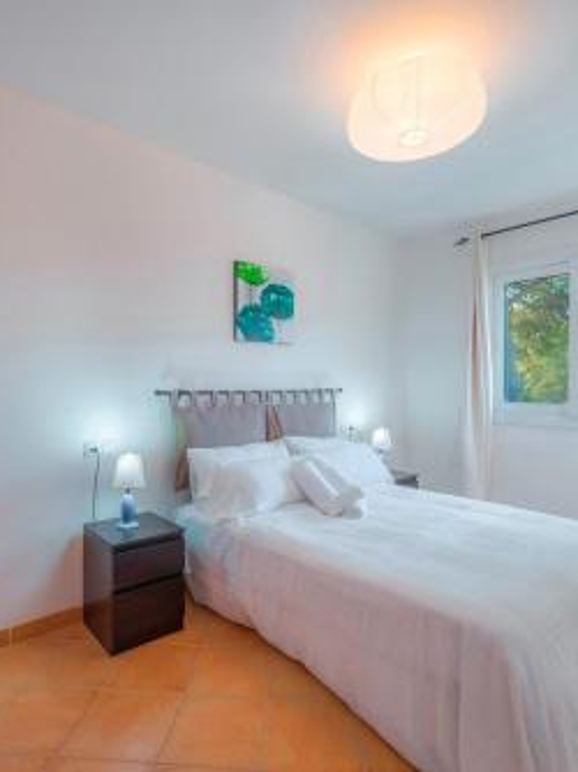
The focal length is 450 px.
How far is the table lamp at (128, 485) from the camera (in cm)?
230.5
